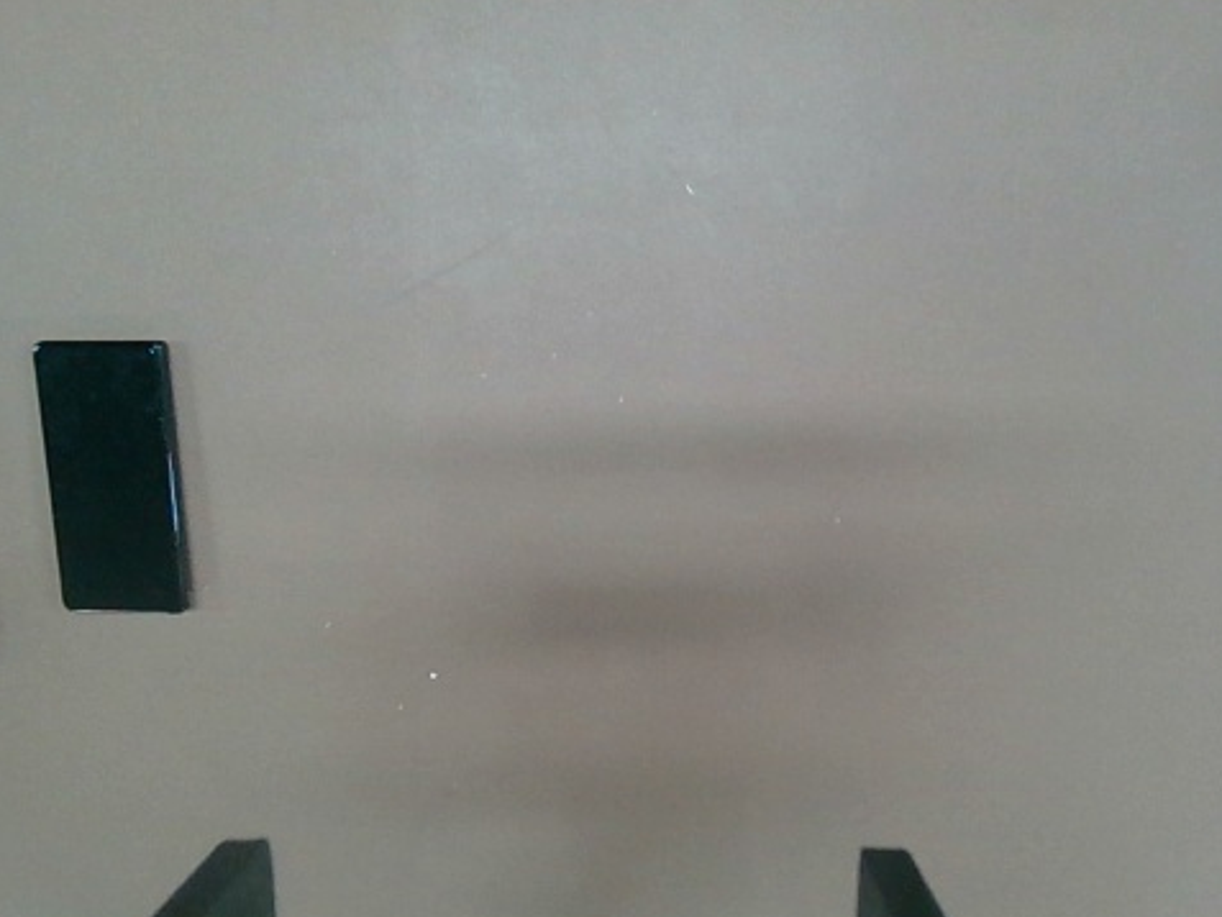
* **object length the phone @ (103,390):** 15.7 centimetres
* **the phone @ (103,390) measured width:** 7.5 centimetres
